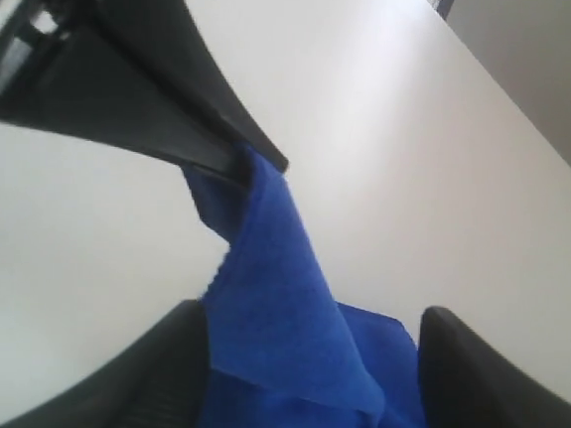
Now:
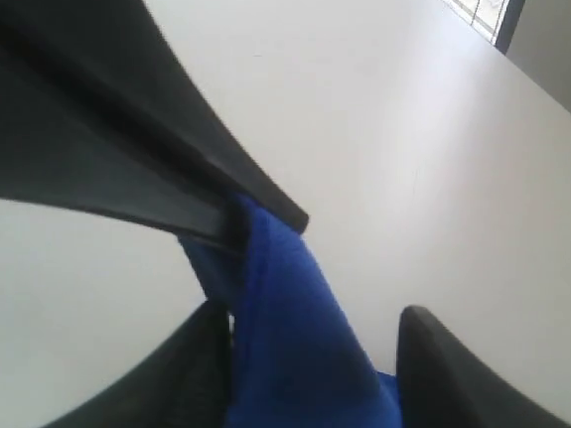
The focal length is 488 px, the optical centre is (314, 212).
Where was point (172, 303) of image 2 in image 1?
[133, 239]
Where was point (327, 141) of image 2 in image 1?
[279, 92]
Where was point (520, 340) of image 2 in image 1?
[439, 275]
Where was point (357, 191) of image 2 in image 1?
[307, 142]
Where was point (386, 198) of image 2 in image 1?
[332, 149]
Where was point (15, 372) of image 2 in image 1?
out of view
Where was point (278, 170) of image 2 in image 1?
hidden
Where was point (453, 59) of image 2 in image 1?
[398, 19]
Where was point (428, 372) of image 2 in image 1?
on the gripper
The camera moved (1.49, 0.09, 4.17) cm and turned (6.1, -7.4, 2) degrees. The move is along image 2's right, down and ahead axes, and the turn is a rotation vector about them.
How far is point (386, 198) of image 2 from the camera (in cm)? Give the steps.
Match in image 1: (332, 149)
Lens distortion: small
Without the rotation = (332, 149) rotated by (-6.1, 7.4, -2) degrees = (394, 199)
Shift in x = 394 − 386 = 8 px, too small to triangulate
Depth by eye ≈ 45.8 cm
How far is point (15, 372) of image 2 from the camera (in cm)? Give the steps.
Match in image 1: out of view, so can't triangulate
Depth by eye ≈ 34.1 cm
